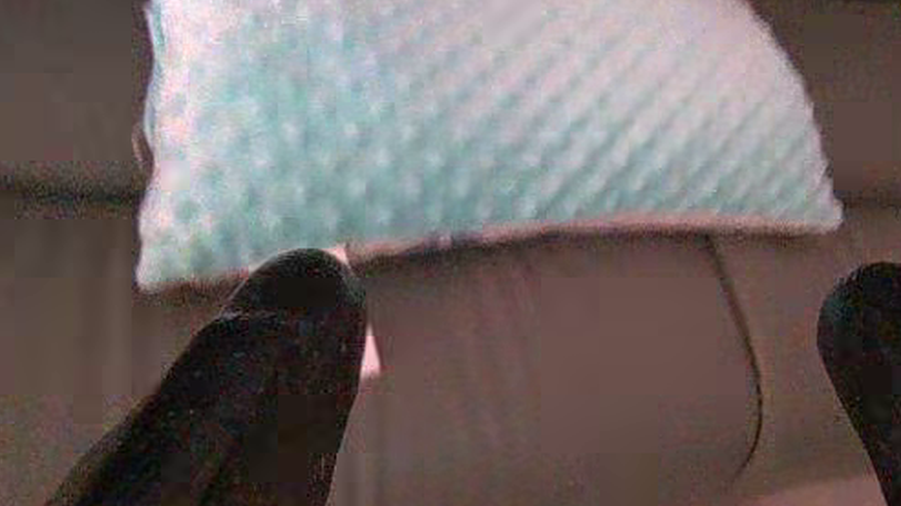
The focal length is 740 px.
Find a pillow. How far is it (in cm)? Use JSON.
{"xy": [450, 84], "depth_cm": 39.0}
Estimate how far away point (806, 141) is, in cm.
49.4
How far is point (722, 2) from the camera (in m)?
0.531
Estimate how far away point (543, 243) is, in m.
0.450
